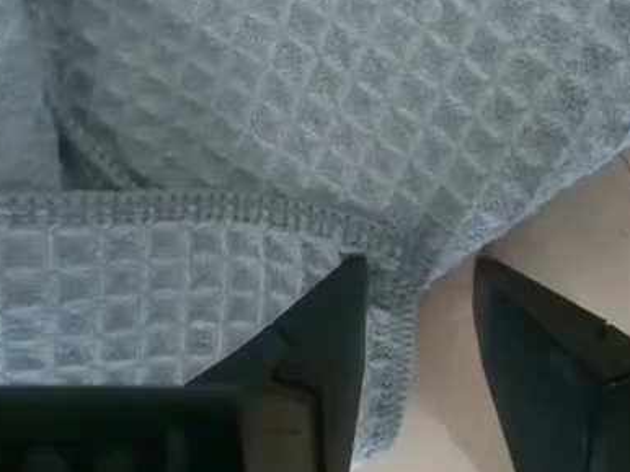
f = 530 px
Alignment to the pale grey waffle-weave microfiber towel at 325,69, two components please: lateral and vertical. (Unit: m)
Left by 0.019 metres, then up by 0.042 metres

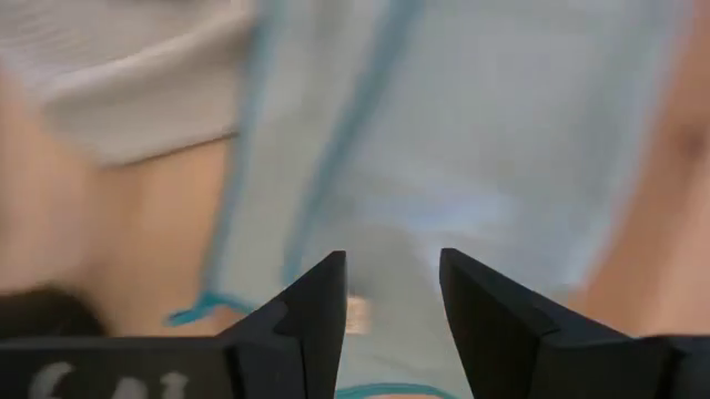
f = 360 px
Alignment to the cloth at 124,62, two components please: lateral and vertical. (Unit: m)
Left by 0.120 metres, then up by 0.061 metres

